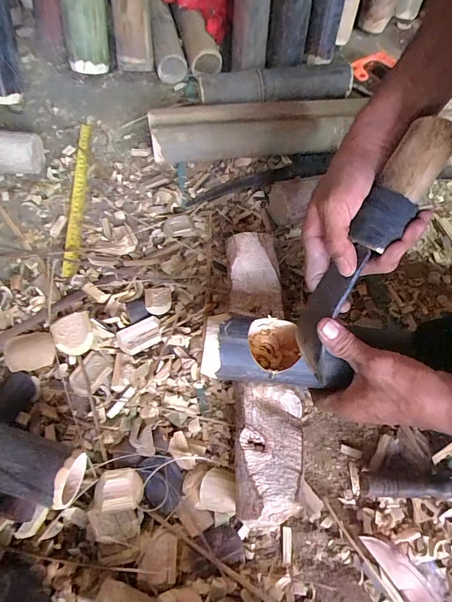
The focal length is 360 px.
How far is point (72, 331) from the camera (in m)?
0.458
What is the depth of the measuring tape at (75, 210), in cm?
56.5
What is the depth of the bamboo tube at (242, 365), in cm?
38.5
